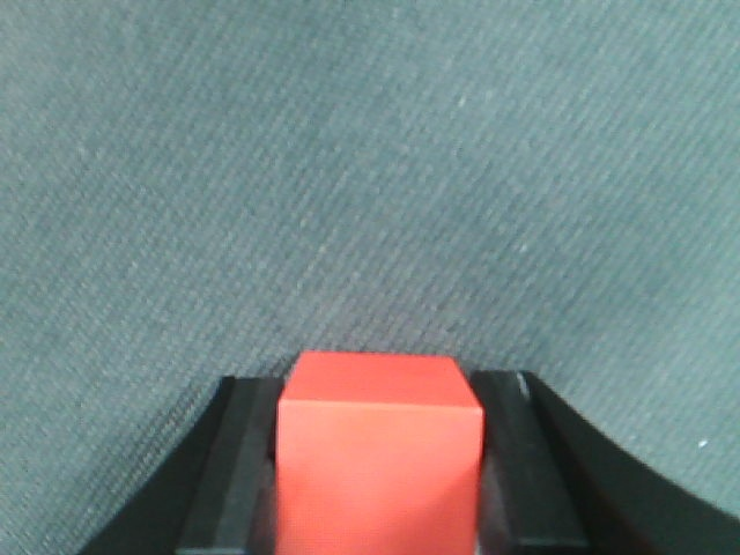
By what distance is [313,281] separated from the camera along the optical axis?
0.414ft

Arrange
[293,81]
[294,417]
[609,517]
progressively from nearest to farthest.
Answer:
[609,517], [294,417], [293,81]

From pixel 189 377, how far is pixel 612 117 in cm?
10.9

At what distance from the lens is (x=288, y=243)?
0.411 feet

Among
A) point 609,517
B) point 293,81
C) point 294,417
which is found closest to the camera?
point 609,517

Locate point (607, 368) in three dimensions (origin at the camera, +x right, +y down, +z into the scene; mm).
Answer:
(54, 25, 131)

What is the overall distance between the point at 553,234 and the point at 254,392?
0.072 meters

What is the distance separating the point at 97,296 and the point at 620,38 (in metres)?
0.126

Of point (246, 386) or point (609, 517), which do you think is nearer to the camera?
point (609, 517)

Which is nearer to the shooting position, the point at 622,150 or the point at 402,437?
the point at 402,437

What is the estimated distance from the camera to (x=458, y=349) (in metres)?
0.129

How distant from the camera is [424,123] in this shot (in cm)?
12.4

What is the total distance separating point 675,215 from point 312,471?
0.096 meters

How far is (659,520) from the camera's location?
0.067 m

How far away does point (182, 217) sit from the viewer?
0.406ft

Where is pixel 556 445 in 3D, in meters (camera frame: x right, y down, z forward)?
(0.030, 0.030, 0.093)

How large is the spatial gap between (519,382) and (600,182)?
49 mm

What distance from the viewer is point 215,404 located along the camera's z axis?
104 mm

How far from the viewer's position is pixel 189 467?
0.284 ft

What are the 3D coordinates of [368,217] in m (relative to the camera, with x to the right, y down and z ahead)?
(0.000, -0.009, 0.125)

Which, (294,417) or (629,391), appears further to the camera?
(629,391)

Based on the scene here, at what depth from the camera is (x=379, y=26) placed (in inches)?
4.81

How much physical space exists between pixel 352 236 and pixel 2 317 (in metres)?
0.077
